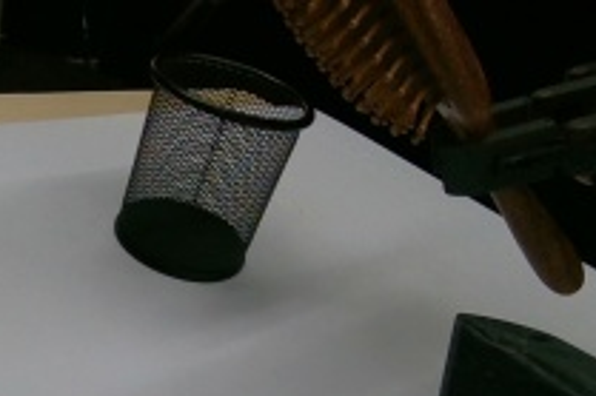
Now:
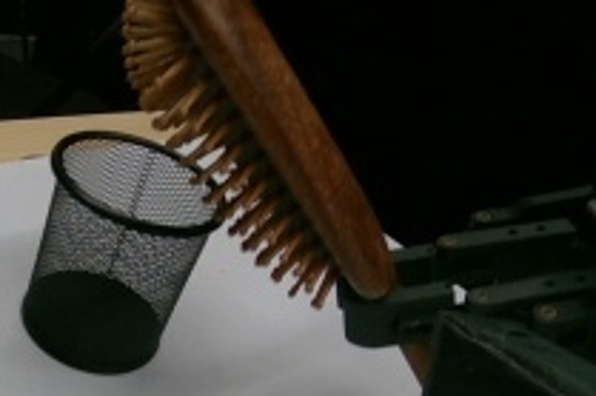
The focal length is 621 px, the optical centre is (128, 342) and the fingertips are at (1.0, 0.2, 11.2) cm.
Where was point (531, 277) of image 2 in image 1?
out of view
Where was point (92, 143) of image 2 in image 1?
[188, 62]
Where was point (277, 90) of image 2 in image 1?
out of view
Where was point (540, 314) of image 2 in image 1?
out of view
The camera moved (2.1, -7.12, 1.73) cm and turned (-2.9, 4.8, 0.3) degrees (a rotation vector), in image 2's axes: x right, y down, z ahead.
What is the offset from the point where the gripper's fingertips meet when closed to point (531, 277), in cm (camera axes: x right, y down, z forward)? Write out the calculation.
Match in image 1: out of view, so can't triangulate
Depth by eye ≈ 22.6 cm
Right of the camera = (x - centre x) * depth / focal length = (531 - 128) * 22.6 / 621 = 14.7 cm
Down from the camera = (y - centre y) * depth / focal length = (277 - 342) * 22.6 / 621 = -2.4 cm
From the fingertips = (right, down, depth) - fingertips = (14.7, -2.4, 22.6) - (1.0, 0.2, 11.2) = (13.7, -2.6, 11.4) cm
Between the fingers? no
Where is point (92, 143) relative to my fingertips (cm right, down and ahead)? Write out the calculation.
Match in image 1: (188, 62)
Lens distortion: small
Corrected for the turn = (188, 62) rotated by (2.9, -4.8, -0.3) degrees = (135, 24)
Parallax in y = 24 - 143 = -119 px
Pixels from centre = 24 - 342 = -318 px
Depth = (focal length * move down - pixels from centre * move ahead) / parallax = (621 * (-7.12) - (-318) * 1.73) / (-119) = (-4421.52 - (-550.14)) / (-119) = -3871.38 / (-119) = 32.5 cm
Right of the camera = (x - centre x) * depth / focal length = (92 - 128) * 32.5 / 621 = -1.9 cm
Down from the camera = (y - centre y) * depth / focal length = (143 - 342) * 32.5 / 621 = -10.4 cm
From the fingertips = (right, down, depth) - fingertips = (-1.9, -10.4, 32.5) - (1.0, 0.2, 11.2) = (-2.9, -10.6, 21.3) cm
Between the fingers? no
